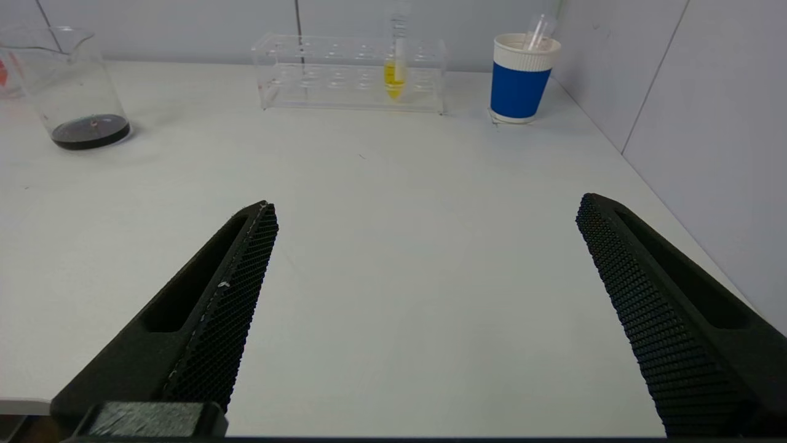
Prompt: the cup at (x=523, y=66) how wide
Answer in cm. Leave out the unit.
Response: 6.3

